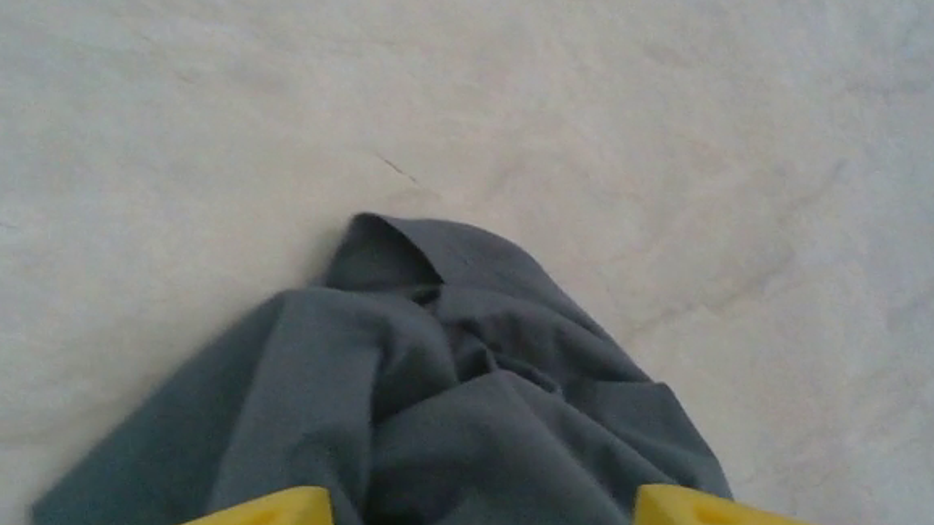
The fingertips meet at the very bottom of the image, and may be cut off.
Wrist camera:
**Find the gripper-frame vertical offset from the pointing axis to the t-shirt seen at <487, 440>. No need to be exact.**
0.07 m down

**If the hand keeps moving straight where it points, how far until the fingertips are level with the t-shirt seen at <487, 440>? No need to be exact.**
Roughly 0.10 m

